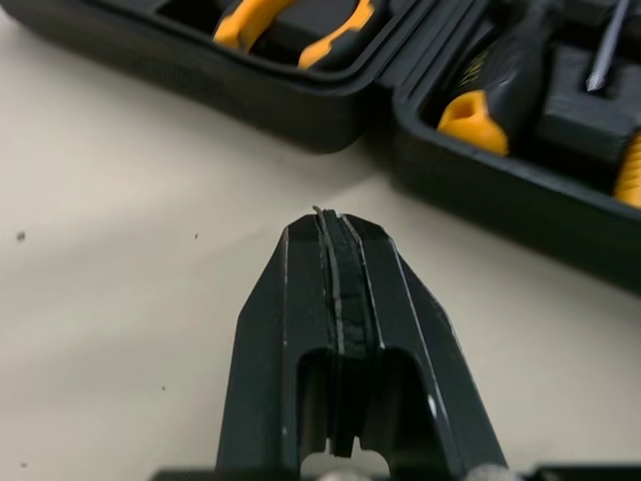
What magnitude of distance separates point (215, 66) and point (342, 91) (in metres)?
0.042

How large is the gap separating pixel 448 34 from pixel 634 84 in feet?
0.189

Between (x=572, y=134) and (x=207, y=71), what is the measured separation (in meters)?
0.112

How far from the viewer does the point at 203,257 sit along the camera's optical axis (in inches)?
4.38

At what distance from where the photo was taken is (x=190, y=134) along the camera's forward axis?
0.432ft

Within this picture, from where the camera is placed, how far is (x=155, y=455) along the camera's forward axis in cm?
8.7

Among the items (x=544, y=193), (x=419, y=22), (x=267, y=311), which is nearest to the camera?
(x=267, y=311)

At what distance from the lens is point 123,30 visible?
0.427 ft

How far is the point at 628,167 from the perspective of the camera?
104mm

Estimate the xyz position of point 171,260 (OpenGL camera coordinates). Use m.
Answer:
(-0.042, -0.007, -0.112)

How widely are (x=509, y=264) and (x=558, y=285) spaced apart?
0.013m

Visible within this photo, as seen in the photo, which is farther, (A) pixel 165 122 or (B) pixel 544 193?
(A) pixel 165 122

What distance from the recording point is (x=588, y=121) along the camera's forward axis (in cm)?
11.1

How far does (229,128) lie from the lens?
0.436 ft

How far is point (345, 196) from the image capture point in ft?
0.381

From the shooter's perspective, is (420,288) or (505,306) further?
(505,306)

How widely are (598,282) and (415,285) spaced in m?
0.066

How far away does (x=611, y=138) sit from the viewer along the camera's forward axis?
0.108 m

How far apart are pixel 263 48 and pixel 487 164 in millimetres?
91

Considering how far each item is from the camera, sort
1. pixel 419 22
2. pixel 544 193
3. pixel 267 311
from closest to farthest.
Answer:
pixel 267 311 → pixel 544 193 → pixel 419 22

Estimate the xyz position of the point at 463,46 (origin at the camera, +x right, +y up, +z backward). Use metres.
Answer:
(0.046, 0.060, -0.124)

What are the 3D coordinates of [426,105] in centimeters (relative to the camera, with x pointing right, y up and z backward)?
(3.0, 3.7, -11.0)

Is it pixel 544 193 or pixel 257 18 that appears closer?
pixel 544 193
